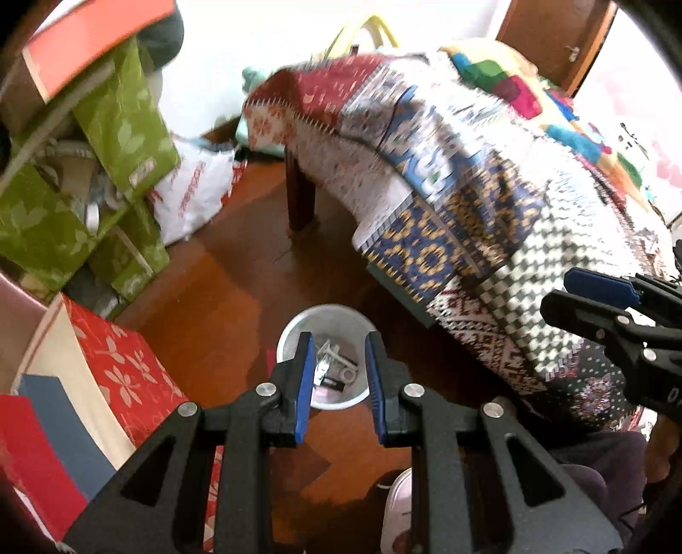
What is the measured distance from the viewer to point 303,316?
0.453m

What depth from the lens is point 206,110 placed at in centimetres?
73.9

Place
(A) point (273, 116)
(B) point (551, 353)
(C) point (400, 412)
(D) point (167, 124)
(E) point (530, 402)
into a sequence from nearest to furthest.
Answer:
1. (C) point (400, 412)
2. (B) point (551, 353)
3. (E) point (530, 402)
4. (A) point (273, 116)
5. (D) point (167, 124)

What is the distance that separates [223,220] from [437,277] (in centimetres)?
66.0

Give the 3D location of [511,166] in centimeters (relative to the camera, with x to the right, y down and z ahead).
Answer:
(24.6, -15.7, 29.5)

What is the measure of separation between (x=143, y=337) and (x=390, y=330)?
684 millimetres

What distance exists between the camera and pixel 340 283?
2.297 feet

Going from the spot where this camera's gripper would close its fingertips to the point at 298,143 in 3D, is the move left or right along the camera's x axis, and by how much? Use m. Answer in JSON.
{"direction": "left", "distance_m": 0.073}

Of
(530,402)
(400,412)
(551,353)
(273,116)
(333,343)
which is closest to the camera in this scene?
(400,412)

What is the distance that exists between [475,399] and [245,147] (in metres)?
1.115

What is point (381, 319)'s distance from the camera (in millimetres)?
668

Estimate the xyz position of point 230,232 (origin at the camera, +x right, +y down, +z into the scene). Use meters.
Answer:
(-0.331, -0.127, 0.728)

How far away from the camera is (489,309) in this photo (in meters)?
0.319

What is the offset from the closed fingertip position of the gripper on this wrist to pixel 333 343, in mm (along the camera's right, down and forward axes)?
(-16, 119, 447)

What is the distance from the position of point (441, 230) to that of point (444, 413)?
292 millimetres

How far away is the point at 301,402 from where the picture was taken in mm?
77

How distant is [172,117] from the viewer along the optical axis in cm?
65.2

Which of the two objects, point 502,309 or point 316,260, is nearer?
point 502,309

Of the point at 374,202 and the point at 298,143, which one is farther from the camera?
the point at 298,143

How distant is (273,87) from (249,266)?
0.473 metres

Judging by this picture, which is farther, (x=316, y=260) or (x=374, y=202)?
(x=316, y=260)

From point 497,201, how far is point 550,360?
247mm

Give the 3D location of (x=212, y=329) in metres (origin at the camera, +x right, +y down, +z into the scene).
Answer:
(-0.330, 0.141, 0.606)

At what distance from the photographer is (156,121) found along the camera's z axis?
12.18 inches

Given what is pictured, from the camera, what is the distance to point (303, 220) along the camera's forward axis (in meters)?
0.711

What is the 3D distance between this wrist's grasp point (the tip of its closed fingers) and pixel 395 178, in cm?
22.3

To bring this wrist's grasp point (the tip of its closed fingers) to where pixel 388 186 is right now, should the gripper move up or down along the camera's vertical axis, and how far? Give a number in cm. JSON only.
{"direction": "up", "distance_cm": 13.8}
